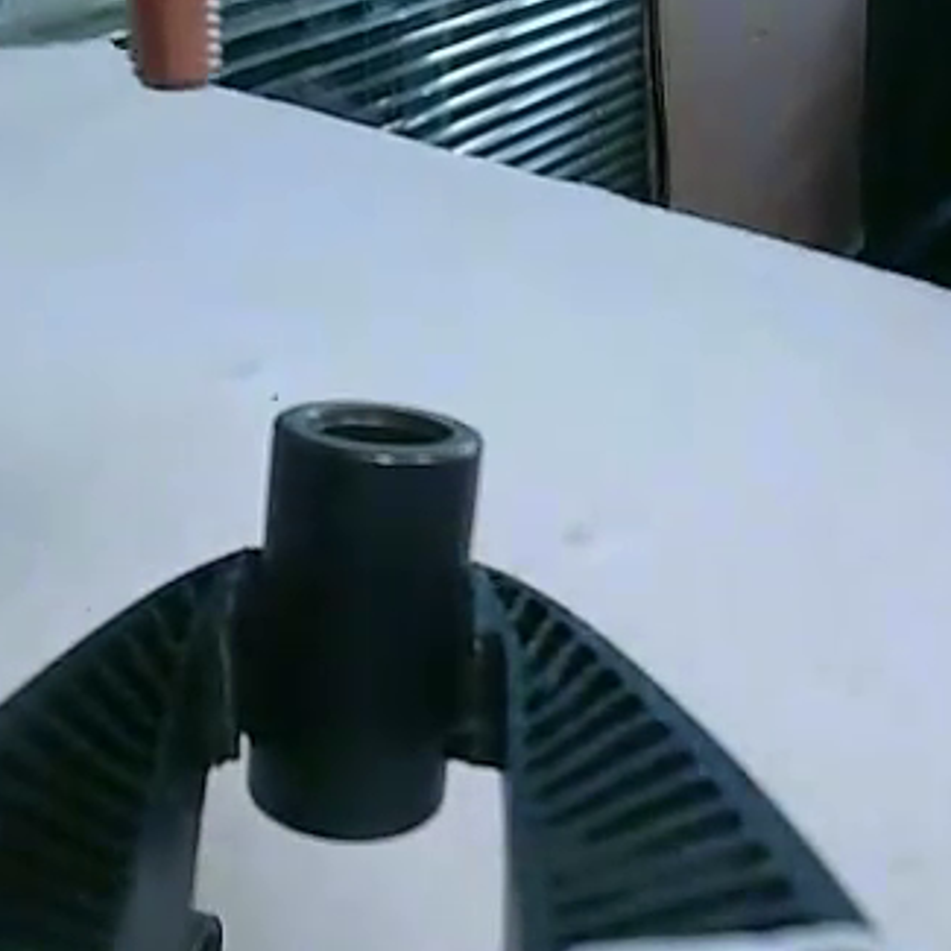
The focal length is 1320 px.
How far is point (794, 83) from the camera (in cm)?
156.3
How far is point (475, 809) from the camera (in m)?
0.27
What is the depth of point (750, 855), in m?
0.09
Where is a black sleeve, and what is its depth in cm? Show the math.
Position in the image: (367, 674)
Edges: (343, 838), (370, 405)
Size in the image = √((370 − 343)² + (838 − 405)²) = 434 px
Actual size ≈ 4.2 cm
Depth = focal length × actual size ÷ size in the image = 1320 × 4.2 ÷ 434 = 12.8 cm
